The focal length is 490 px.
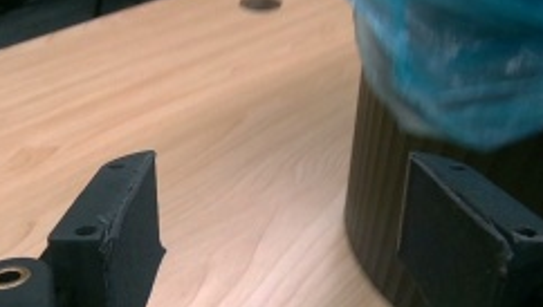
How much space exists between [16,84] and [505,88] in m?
0.406

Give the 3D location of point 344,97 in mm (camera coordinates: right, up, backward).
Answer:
(62, 47, -425)

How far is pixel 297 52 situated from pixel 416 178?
15.55 inches

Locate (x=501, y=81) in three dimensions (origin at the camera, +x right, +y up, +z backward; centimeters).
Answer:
(6.7, 2.1, -14.7)

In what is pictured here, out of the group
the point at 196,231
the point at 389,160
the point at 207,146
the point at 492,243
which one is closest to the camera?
the point at 492,243

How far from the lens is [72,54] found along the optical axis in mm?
465

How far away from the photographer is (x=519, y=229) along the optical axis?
76mm

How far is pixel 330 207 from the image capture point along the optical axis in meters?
0.322

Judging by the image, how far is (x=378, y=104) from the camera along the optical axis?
22.0cm

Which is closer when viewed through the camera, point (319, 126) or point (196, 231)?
point (196, 231)

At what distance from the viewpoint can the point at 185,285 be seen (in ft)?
0.882

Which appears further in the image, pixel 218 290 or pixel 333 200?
pixel 333 200

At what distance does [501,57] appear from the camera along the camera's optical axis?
144 millimetres

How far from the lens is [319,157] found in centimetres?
36.1

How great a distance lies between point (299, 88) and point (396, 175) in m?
0.221

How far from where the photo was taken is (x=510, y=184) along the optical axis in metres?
0.186

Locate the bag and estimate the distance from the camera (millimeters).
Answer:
[528, 16], 135 millimeters

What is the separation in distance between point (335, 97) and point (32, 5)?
2.075 metres
